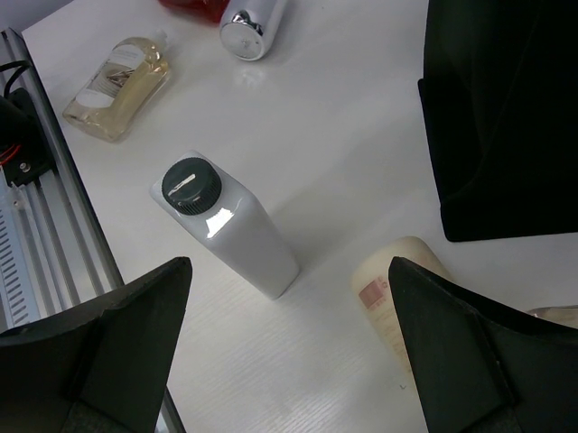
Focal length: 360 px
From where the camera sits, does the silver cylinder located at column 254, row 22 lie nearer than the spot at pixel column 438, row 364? nope
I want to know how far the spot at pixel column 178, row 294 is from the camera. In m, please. 0.136 meters
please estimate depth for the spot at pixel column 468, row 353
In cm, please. 8.3 centimeters
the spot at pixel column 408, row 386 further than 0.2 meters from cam yep
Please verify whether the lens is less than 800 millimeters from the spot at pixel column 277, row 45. yep
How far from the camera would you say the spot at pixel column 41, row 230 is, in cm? 45.8 centimeters
